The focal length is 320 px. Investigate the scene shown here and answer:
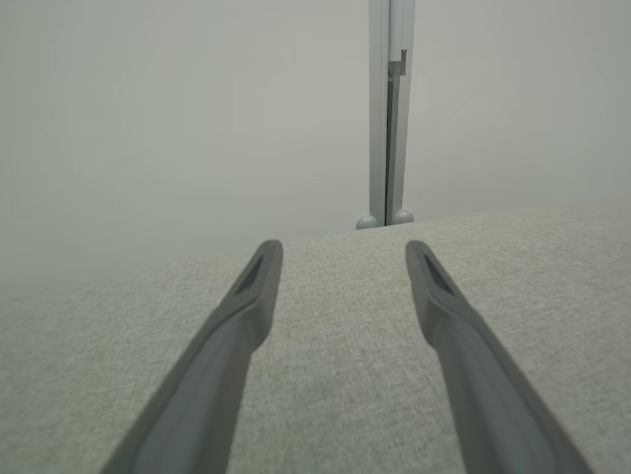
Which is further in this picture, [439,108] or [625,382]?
[439,108]

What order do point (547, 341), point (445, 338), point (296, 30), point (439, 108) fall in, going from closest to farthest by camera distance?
point (445, 338), point (547, 341), point (296, 30), point (439, 108)

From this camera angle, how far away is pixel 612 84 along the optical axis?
506 millimetres

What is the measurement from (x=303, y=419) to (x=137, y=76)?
46.4 cm

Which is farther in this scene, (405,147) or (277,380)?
(405,147)

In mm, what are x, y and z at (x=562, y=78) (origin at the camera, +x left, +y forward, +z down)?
(-424, 491, -273)

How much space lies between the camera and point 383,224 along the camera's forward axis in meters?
0.569

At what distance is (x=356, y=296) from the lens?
17.6cm

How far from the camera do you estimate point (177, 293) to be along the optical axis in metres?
0.205

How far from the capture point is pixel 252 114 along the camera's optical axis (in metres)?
0.459

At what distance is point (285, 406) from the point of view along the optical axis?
0.121 m

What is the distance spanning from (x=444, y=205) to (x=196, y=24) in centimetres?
47.2

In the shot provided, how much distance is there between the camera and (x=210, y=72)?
42.9 cm

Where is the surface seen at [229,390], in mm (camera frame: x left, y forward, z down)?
(18, 69, 31)

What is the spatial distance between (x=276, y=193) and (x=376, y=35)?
0.272 m

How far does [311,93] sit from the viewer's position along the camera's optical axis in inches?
17.97

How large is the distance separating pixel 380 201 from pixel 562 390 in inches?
18.11

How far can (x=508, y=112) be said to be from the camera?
50.7 cm

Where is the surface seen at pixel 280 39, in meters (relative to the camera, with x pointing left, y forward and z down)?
(0.046, 0.421, -0.261)

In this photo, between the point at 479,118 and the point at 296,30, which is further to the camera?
the point at 479,118

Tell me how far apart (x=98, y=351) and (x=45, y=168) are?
42.0 cm

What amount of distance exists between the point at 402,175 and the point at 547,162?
0.975 feet

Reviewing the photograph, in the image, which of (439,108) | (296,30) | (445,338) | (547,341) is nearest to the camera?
(445,338)
